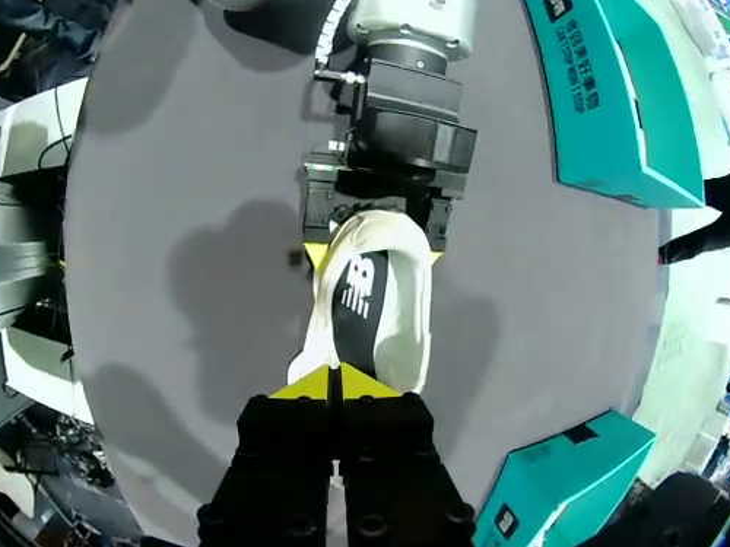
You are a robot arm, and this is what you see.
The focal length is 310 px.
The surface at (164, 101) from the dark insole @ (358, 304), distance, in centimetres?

About 30 centimetres apart.

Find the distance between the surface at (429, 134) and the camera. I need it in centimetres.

Somewhere near 15 centimetres.

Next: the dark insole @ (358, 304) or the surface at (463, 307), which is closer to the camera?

The dark insole @ (358, 304) is nearer the lens.

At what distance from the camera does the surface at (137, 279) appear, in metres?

0.26 metres from the camera.

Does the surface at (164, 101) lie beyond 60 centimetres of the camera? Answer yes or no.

no

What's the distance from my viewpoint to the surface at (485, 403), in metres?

Approximately 0.36 metres.

